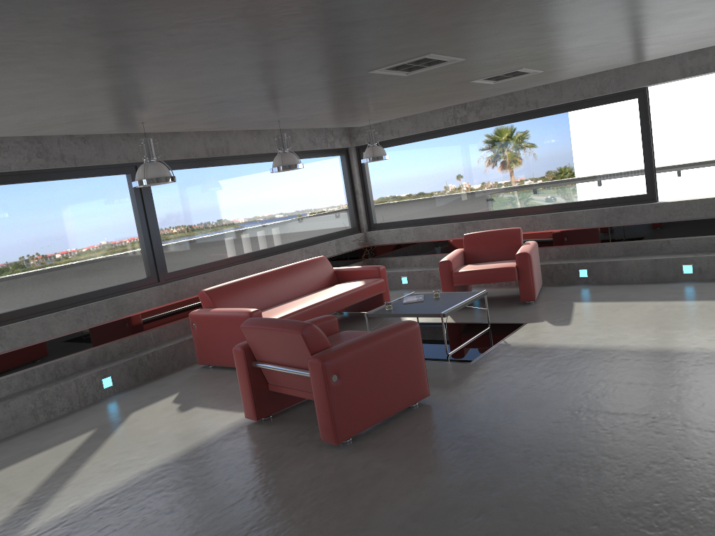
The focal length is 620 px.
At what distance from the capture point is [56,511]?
4042 mm

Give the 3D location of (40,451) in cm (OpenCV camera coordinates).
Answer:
(-266, 155, 520)

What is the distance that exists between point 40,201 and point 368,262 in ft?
18.6

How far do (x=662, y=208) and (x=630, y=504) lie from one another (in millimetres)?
5884

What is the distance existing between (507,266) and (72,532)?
5601 millimetres

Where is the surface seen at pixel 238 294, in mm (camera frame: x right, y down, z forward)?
(-1419, 312, 7381)

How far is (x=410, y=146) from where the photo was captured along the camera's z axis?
10.2m

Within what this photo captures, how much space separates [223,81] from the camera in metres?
4.32

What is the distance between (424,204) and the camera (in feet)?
33.7

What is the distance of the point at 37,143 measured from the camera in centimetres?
640

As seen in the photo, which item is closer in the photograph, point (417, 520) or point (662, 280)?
point (417, 520)

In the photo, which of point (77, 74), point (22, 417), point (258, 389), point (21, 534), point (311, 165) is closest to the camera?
point (77, 74)

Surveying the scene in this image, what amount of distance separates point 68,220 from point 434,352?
13.8ft

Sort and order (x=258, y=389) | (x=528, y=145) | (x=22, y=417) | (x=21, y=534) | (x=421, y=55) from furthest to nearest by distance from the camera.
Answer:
(x=528, y=145)
(x=22, y=417)
(x=258, y=389)
(x=421, y=55)
(x=21, y=534)

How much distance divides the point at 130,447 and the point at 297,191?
5515 millimetres

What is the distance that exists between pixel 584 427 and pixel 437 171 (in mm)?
6515

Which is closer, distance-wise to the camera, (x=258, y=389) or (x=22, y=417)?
(x=258, y=389)

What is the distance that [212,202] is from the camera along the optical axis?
8.39 m

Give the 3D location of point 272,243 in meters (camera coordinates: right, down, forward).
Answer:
(-1.27, -0.37, 9.27)

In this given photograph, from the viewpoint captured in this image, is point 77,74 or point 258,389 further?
point 258,389

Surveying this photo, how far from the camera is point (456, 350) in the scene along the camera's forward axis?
20.6 ft

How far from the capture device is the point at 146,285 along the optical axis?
7434mm

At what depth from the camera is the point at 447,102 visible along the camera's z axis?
7865mm
